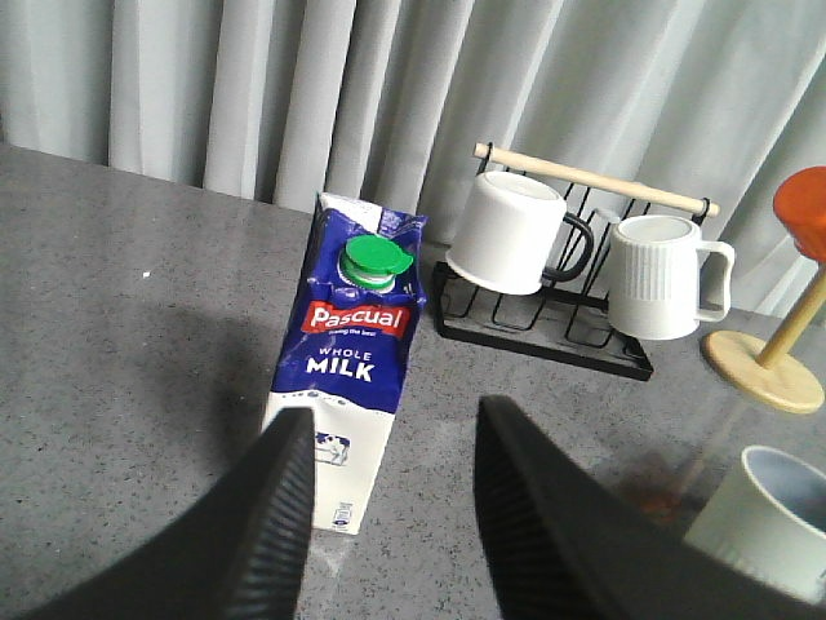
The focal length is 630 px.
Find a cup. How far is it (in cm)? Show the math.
Position in the image: (511, 218)
Edges: (504, 292), (544, 184)
Apparent size = √((544 − 504)² + (292 − 184)²) = 115 px
Actual size ≈ 10.5 cm
Distance = focal length × actual size ÷ apparent size = 630 × 10.5 ÷ 115 = 57.5 cm
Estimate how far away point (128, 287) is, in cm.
55.3
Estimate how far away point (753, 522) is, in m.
0.368
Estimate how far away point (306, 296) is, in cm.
31.5
